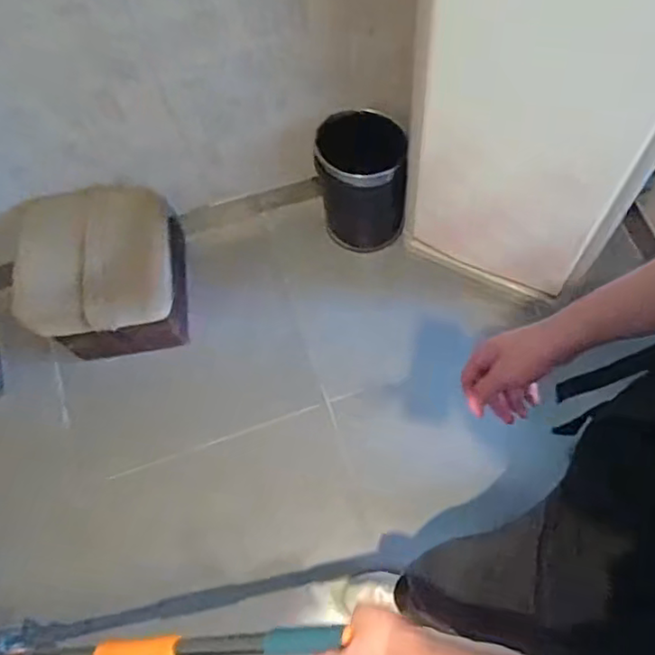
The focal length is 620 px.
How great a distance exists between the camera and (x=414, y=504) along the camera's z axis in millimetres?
1457

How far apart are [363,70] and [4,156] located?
0.767m

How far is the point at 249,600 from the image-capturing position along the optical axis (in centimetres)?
137.3

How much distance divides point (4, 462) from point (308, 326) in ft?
2.850

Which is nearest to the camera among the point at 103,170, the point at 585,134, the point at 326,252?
the point at 585,134

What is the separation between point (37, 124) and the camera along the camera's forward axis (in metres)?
1.313

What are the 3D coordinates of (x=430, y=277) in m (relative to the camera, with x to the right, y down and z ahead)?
(0.285, -0.135, 1.646)

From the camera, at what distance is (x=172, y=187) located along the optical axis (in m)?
1.560

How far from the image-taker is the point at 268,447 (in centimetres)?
158.6

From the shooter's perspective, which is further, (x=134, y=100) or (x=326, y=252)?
(x=326, y=252)

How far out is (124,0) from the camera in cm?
110.9

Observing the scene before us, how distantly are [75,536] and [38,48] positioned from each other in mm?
1002

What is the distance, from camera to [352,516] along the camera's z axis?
1490mm

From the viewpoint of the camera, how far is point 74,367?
5.474 ft

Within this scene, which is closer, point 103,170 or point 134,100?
point 134,100

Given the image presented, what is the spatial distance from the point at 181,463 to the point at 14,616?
43.0cm

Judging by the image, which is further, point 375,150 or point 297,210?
point 297,210

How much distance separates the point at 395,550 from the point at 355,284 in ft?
2.252

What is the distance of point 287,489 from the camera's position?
5.046ft

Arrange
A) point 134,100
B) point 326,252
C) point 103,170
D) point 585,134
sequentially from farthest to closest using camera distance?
point 326,252
point 103,170
point 134,100
point 585,134

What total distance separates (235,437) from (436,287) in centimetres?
64.3

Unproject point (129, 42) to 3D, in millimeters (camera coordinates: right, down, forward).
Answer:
(-357, -528, 1201)

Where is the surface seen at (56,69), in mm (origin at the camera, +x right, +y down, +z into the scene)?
(-491, -480, 1221)
